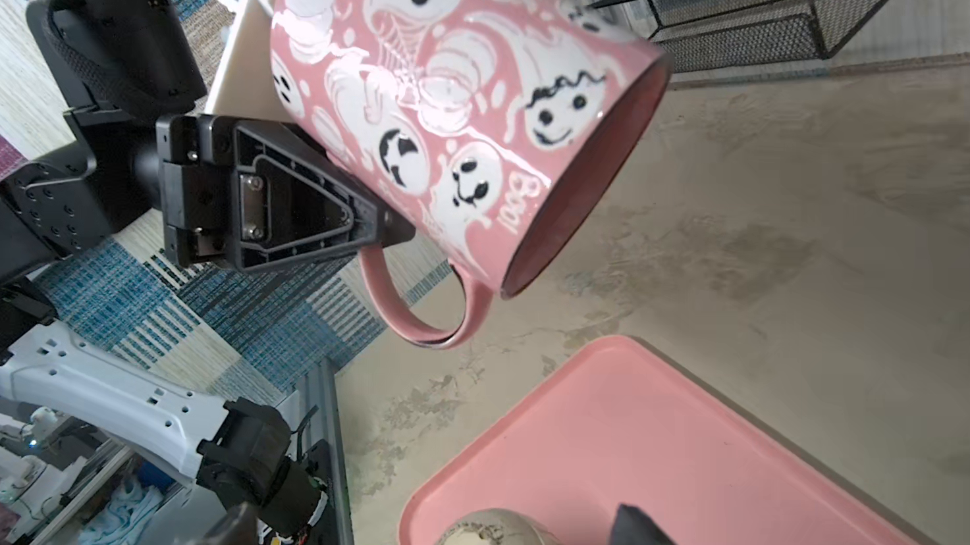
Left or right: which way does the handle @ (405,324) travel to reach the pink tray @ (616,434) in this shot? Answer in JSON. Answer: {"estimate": "right"}
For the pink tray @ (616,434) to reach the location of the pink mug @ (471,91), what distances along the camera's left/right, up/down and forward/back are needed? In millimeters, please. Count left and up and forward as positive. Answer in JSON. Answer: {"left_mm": 133, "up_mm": 161, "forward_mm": -234}
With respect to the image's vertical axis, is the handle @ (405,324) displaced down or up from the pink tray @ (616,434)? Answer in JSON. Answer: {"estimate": "up"}
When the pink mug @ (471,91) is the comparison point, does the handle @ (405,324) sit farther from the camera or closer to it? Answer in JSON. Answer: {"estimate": "farther"}
